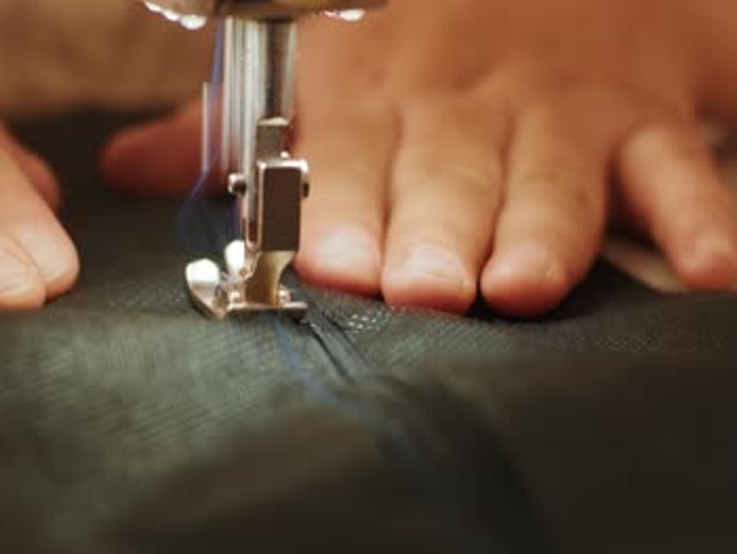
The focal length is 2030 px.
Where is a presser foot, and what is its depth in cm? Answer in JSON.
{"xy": [236, 289], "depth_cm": 33.5}
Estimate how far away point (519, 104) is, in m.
0.43
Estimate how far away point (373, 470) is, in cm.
26.9
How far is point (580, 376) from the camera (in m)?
0.28
